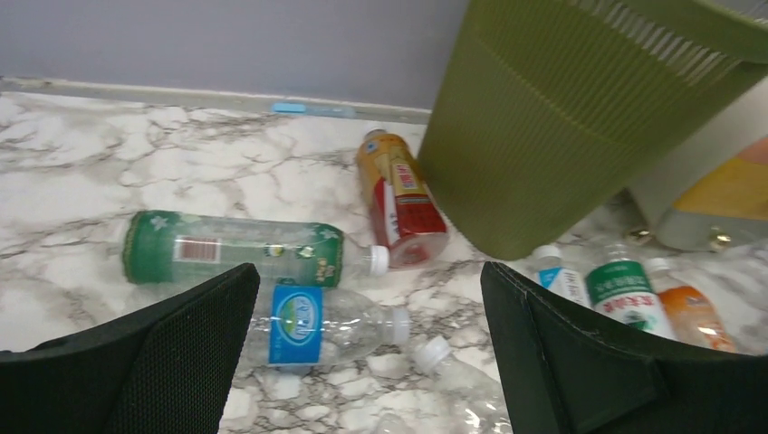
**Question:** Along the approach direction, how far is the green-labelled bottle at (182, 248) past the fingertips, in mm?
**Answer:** 102

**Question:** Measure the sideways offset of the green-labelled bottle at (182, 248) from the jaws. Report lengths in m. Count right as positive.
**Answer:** -0.154

